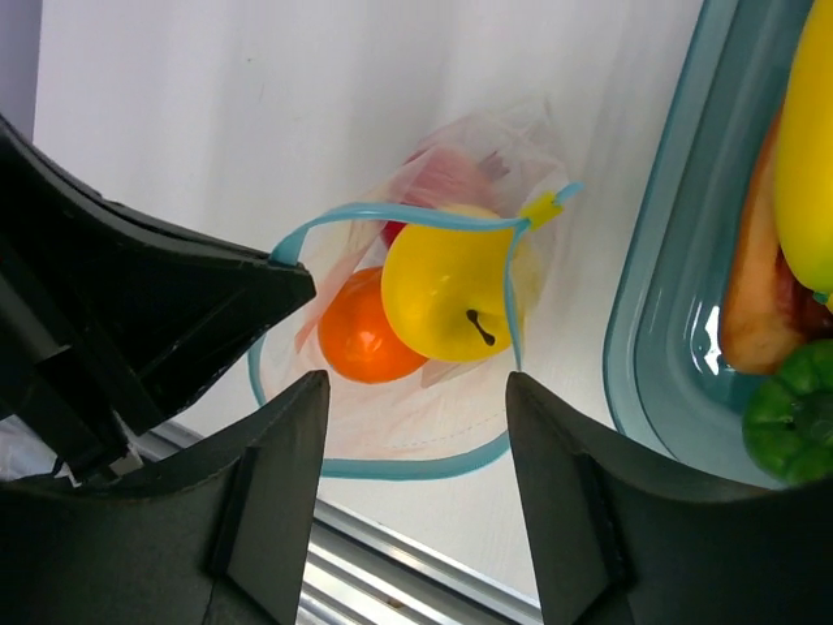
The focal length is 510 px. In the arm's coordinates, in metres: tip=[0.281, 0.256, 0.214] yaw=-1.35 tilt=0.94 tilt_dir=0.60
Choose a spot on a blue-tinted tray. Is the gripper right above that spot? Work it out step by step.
Blue-tinted tray: pixel (674, 397)
Going straight down, the gripper lands at: (562, 339)
Offset right in the image ~ 0.067 m
Offset up in the image ~ -0.032 m
Image right, in the arm's axes = (cos(yaw), sin(yaw)) = (cos(-1.35), sin(-1.35)) = (0.219, -0.976)
Image up, in the arm's axes = (-sin(yaw), cos(yaw)) = (0.976, 0.219)
Move = offset right * image right + offset up * image up = 0.067 * (0.219, -0.976) + (-0.032) * (0.976, 0.219) = (-0.017, -0.072) m
Target = tip + move = (0.281, 0.256) + (-0.017, -0.072) = (0.264, 0.184) m
Length of the move = sqrt((-0.017)**2 + (-0.072)**2) = 0.074 m
Lined up (within 0.02 m)? 0.074 >= 0.02, so no
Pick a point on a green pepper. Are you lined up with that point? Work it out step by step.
Green pepper: pixel (788, 417)
Going straight down, the gripper lands at: (562, 339)
Offset right in the image ~ 0.113 m
Offset up in the image ~ -0.028 m
Image right, in the arm's axes = (cos(yaw), sin(yaw)) = (cos(-1.35), sin(-1.35)) = (0.219, -0.976)
Image up, in the arm's axes = (-sin(yaw), cos(yaw)) = (0.976, 0.219)
Move = offset right * image right + offset up * image up = 0.113 * (0.219, -0.976) + (-0.028) * (0.976, 0.219) = (-0.003, -0.116) m
Target = tip + move = (0.281, 0.256) + (-0.003, -0.116) = (0.278, 0.140) m
Length of the move = sqrt((-0.003)**2 + (-0.116)**2) = 0.116 m
Lined up (within 0.02 m)? 0.116 >= 0.02, so no
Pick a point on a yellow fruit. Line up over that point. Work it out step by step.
Yellow fruit: pixel (805, 142)
Going straight down, the gripper lands at: (562, 339)
Offset right in the image ~ 0.108 m
Offset up in the image ~ 0.080 m
Image right, in the arm's axes = (cos(yaw), sin(yaw)) = (cos(-1.35), sin(-1.35)) = (0.219, -0.976)
Image up, in the arm's axes = (-sin(yaw), cos(yaw)) = (0.976, 0.219)
Move = offset right * image right + offset up * image up = 0.108 * (0.219, -0.976) + 0.080 * (0.976, 0.219) = (0.102, -0.088) m
Target = tip + move = (0.281, 0.256) + (0.102, -0.088) = (0.383, 0.168) m
Length of the move = sqrt(0.102**2 + (-0.088)**2) = 0.135 m
Lined up already (within 0.02 m)? 0.135 >= 0.02, so no
